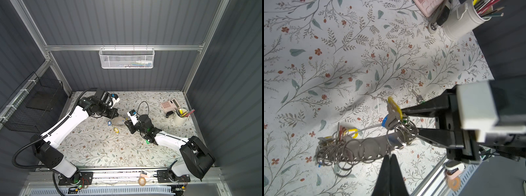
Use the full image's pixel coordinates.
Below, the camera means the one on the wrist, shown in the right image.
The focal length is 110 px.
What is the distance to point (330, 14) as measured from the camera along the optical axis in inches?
11.61

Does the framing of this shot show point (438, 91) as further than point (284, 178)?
Yes

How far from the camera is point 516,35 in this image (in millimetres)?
464

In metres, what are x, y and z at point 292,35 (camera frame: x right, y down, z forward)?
(-0.252, -0.144, 0.257)

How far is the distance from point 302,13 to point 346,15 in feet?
0.354

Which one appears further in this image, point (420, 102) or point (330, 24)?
point (420, 102)

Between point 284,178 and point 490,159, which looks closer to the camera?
point 284,178

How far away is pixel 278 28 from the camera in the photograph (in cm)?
24.8

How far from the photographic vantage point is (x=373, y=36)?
1.103ft

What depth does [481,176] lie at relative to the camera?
46.2cm

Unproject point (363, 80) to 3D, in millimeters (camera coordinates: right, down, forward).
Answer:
(-93, -48, 315)

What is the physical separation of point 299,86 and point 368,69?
17.4 cm

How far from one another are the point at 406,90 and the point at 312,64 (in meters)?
0.272

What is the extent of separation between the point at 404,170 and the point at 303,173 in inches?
10.45

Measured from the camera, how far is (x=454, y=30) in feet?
1.374

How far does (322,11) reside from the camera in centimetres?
28.7

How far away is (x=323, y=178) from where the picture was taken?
0.852 ft
